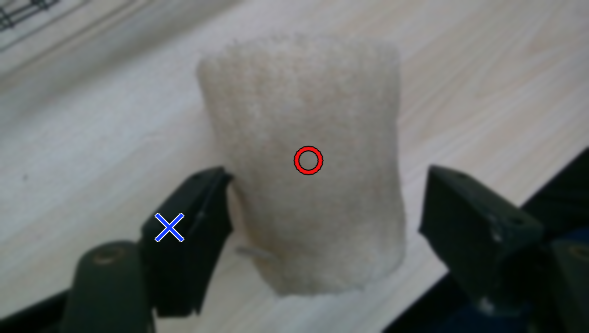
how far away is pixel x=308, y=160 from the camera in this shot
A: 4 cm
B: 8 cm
B
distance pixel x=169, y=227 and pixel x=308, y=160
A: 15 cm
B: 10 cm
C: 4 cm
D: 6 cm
C
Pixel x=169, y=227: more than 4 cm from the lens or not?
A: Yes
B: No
A
